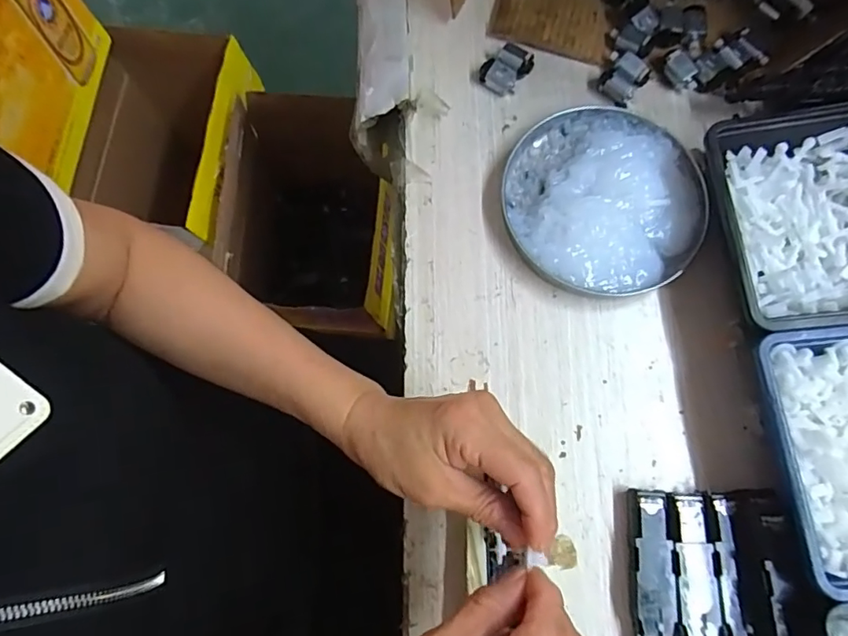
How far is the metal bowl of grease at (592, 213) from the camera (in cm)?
37.6
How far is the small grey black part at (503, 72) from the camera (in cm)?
41.0
